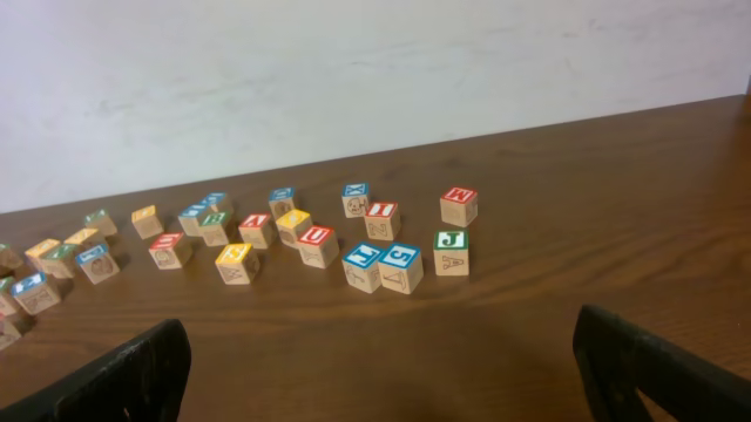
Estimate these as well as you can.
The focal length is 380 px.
After rotating the frame by 180°, which direction from the yellow-faced cube @ (238, 264), left or right, would you look to find the butterfly cube @ (360, 259)?
Answer:
Left
In the camera image, with column numbers increasing leftward, does the yellow-faced cube @ (238, 264) have a larger or smaller column number than the gripper?
Answer:
Larger
